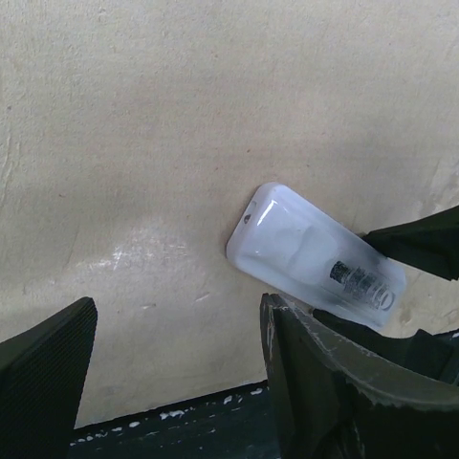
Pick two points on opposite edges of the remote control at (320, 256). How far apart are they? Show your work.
True span ≈ 4.7 cm
Endpoints: (299, 298), (338, 222)
Apparent span = sqrt((338 - 299)^2 + (298 - 222)^2) = 85 px
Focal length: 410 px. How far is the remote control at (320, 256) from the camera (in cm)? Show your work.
Distance = focal length * true span / apparent span = 410 * 4.7 / 85 = 22.7 cm
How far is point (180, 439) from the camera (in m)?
0.238
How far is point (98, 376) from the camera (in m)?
0.208
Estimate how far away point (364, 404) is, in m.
0.066
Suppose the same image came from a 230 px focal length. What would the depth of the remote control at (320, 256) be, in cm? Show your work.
Distance = focal length * true span / apparent span = 230 * 4.7 / 85 = 12.7 cm
